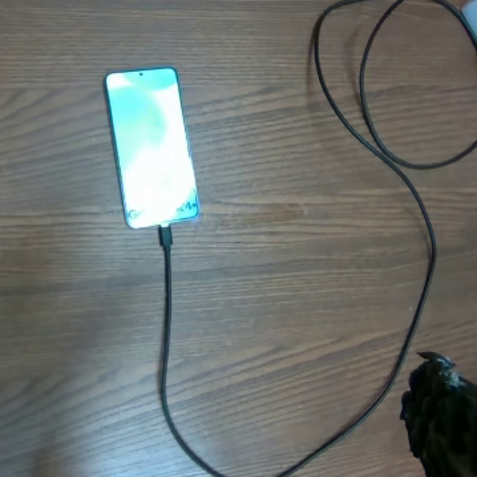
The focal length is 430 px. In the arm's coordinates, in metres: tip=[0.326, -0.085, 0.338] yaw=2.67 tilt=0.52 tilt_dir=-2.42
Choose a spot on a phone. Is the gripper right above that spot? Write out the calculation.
Phone: pixel (142, 91)
Going straight down, the gripper lands at: (101, 280)
Offset right in the image ≈ 0.039 m
Offset up in the image ≈ 0.193 m
Image right, in the arm's axes = (cos(yaw), sin(yaw)) = (cos(2.67), sin(2.67)) = (-0.891, 0.454)
Image up, in the arm's axes = (-sin(yaw), cos(yaw)) = (-0.454, -0.891)
Move = offset right * image right + offset up * image up = 0.039 * (-0.891, 0.454) + 0.193 * (-0.454, -0.891) = (-0.122, -0.154) m
Goal = tip + move = (0.326, -0.085) + (-0.122, -0.154) = (0.204, -0.239) m
Distance to move = sqrt((-0.122)^2 + (-0.154)^2) = 0.196 m
Lined up (within 0.02 m)? 0.196 >= 0.02, so no
